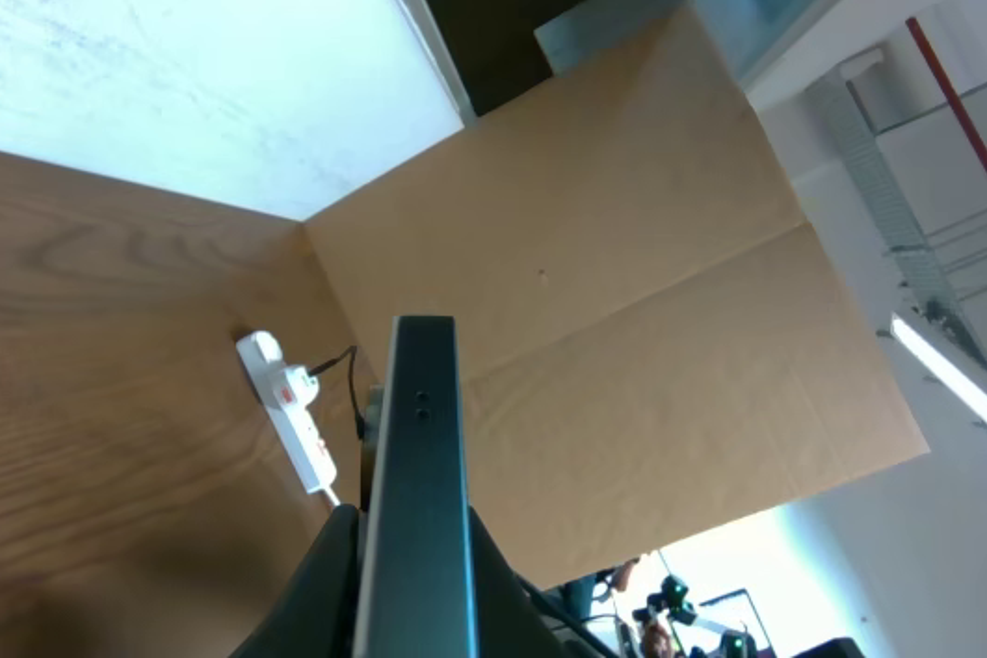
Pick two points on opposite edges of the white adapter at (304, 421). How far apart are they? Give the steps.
Real span ≈ 20.9 cm
Edges: (259, 331), (334, 481)
Apparent span = √((334 − 259)² + (481 − 331)²) = 168 px
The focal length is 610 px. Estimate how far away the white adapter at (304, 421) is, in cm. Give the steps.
Depth = focal length × real span ÷ apparent span = 610 × 20.9 ÷ 168 = 75.9 cm
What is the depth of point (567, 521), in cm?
107.3
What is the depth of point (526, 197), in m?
1.045
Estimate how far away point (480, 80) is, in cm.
104.2
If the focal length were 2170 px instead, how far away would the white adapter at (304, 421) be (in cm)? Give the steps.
Depth = focal length × real span ÷ apparent span = 2170 × 20.9 ÷ 168 = 270.0 cm
